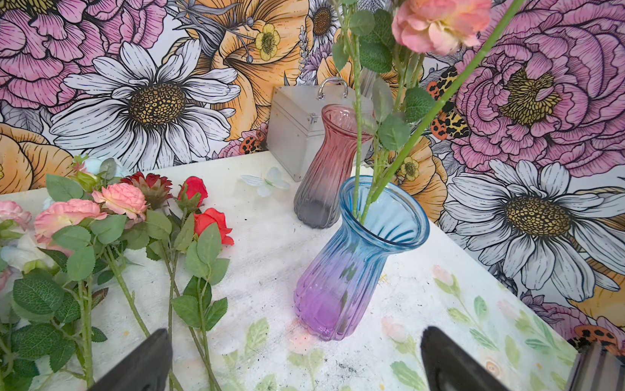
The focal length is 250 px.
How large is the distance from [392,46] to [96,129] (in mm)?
508

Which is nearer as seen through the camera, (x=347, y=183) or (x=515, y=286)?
(x=347, y=183)

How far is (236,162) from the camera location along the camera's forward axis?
0.637 m

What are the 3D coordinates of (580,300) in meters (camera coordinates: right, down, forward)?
(0.528, 0.195, 0.528)

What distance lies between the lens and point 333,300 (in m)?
0.324

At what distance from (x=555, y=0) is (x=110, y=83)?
77.9 centimetres

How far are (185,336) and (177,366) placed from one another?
1.33 inches

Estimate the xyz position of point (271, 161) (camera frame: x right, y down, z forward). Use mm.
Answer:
(-112, -85, 675)

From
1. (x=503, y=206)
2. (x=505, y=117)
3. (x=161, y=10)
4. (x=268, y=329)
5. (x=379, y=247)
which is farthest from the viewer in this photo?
(x=503, y=206)

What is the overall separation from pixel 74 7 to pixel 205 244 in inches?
14.24

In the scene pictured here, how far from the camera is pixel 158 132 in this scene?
20.35 inches

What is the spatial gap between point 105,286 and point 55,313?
0.237ft

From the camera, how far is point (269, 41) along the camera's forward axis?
1.799 feet

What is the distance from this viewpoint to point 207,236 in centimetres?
38.9

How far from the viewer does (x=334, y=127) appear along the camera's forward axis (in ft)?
1.334

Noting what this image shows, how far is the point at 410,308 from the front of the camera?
459mm

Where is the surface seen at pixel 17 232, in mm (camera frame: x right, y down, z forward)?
(-397, 46, 321)

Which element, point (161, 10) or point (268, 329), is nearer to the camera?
point (268, 329)

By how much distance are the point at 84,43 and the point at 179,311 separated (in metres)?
0.398

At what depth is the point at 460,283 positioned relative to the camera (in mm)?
536

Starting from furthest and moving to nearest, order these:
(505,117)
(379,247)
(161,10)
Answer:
(505,117) → (161,10) → (379,247)

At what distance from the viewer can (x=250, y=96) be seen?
1.960ft

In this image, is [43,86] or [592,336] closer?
[43,86]
